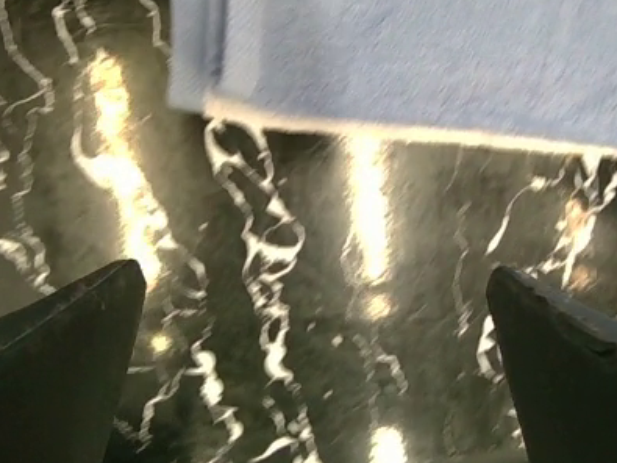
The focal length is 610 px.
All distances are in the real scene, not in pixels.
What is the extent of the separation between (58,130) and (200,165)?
5.9 cm

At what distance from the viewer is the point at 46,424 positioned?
0.101 metres

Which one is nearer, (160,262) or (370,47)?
(370,47)

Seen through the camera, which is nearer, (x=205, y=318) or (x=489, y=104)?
(x=489, y=104)

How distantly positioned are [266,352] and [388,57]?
0.488 feet

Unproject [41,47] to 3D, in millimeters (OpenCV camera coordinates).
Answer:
(-106, -73, 239)

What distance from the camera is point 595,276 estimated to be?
0.987 ft

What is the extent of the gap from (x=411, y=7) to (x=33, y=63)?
152 millimetres

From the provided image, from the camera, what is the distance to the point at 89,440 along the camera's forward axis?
12.0 cm

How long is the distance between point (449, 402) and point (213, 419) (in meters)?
0.120

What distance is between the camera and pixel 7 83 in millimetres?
242

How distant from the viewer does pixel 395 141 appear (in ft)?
0.875

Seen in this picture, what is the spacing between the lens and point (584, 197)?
0.937 ft

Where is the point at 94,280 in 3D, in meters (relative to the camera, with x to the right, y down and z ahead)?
(-0.043, 0.010, 0.124)

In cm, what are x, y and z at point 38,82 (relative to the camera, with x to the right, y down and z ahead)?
(-10.9, -6.0, 24.3)

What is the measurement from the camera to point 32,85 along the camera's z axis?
0.243 m

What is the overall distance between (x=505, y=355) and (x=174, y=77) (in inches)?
6.63

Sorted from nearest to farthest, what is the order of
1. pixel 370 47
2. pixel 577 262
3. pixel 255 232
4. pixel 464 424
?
pixel 370 47, pixel 255 232, pixel 577 262, pixel 464 424

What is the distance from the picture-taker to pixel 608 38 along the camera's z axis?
0.798 ft

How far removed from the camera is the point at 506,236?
288 mm

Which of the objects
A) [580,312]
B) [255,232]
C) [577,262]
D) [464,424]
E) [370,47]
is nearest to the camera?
[580,312]

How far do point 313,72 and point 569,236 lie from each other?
0.150 metres

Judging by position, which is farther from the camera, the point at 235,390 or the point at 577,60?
the point at 235,390
